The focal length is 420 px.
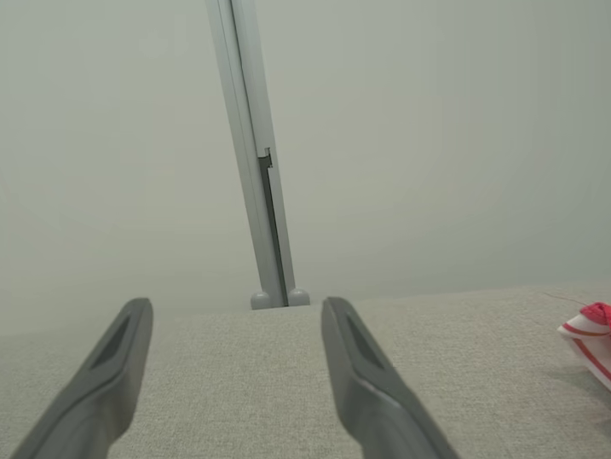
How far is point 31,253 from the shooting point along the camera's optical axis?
753 mm

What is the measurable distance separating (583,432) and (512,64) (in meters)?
0.544

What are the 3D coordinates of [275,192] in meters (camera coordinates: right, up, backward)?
(-0.052, 0.061, -0.716)

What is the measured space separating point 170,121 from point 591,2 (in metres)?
0.604

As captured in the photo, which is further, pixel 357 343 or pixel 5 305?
pixel 5 305

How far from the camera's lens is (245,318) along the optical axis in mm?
435

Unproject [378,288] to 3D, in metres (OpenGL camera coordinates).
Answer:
(0.123, -0.104, -0.749)

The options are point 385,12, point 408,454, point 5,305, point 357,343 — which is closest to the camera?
point 408,454

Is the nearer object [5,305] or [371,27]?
[371,27]

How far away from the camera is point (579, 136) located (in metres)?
0.676

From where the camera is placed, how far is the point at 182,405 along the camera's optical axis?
28.9cm

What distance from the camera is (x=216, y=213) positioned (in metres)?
0.728

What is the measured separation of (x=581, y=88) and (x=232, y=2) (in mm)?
507

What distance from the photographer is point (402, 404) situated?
0.078 metres

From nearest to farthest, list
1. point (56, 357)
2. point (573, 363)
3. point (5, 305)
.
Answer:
point (573, 363), point (56, 357), point (5, 305)

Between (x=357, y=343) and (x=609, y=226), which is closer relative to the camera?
(x=357, y=343)

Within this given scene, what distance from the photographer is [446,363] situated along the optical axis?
12.44 inches

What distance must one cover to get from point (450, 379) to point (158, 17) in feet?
2.112

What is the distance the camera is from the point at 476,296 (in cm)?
43.6

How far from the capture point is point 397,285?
749 mm

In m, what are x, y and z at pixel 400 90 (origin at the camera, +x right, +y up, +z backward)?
(0.133, 0.200, -0.668)

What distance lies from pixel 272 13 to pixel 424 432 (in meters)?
0.675

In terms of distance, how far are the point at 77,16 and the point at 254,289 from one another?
1.769 feet
